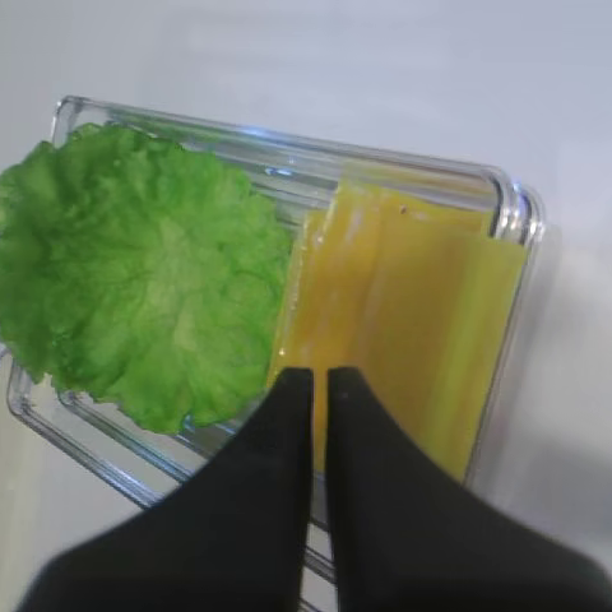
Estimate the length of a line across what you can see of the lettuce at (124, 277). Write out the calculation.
True size ≈ 11.4 cm
Edge pixels: (88, 391), (169, 140)
Size in pixels = sqrt((169 - 88)^2 + (391 - 140)^2) = 264 px
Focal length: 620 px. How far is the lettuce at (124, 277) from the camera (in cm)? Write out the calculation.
Distance from the camera = focal length * true size / size in pixels = 620 * 11.4 / 264 = 26.8 cm
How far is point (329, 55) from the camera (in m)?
0.266
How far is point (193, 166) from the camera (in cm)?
25.9
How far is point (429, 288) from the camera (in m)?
0.169
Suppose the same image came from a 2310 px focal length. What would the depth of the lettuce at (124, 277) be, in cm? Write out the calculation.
Distance from the camera = focal length * true size / size in pixels = 2310 * 11.4 / 264 = 99.8 cm
